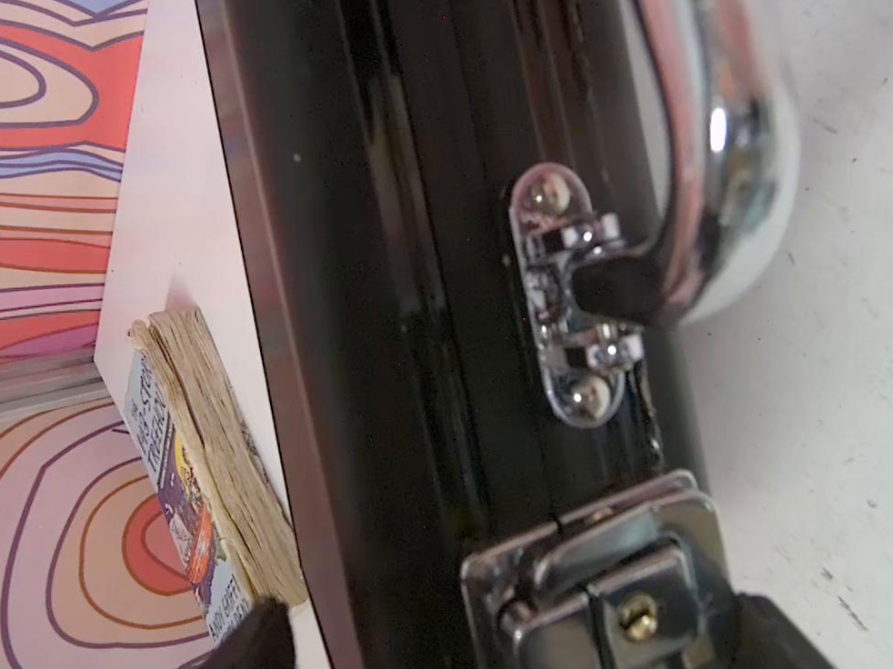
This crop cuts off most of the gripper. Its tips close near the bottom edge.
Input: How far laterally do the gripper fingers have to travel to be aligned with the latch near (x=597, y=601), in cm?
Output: Around 1.3 cm to the right.
